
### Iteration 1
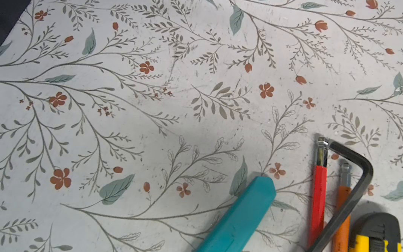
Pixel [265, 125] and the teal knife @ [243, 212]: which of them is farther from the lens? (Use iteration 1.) Pixel [265, 125] is more distant.

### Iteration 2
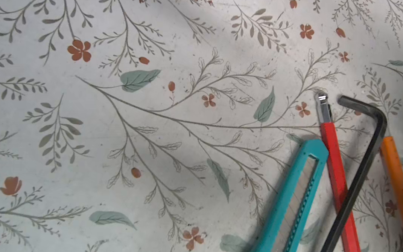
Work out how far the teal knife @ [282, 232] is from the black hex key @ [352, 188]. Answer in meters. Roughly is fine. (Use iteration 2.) Roughly 0.07 meters in a straight line.

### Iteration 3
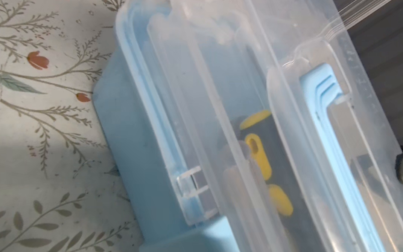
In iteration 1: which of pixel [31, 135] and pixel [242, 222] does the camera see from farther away Pixel [31, 135] is further away.
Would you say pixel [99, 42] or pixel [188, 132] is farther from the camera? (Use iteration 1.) Pixel [99, 42] is farther.
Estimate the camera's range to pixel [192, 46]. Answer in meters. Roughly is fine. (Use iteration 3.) Approximately 0.11 meters.
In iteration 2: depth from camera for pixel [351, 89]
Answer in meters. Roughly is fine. Roughly 0.24 meters from the viewpoint.
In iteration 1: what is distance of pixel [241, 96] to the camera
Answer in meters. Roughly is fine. 0.26 meters from the camera.
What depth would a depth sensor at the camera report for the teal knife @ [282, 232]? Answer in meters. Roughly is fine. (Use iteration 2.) About 0.20 meters from the camera.
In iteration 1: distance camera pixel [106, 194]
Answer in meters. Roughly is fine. Somewhere near 0.23 meters.
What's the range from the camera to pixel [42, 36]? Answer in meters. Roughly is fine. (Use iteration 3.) It's about 0.18 meters away.
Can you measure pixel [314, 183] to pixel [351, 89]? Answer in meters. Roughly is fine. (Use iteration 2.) Close to 0.10 meters.
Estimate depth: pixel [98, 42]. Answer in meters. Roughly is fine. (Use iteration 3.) 0.20 meters from the camera.
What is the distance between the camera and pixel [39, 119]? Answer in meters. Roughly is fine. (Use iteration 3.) That's 0.16 meters.
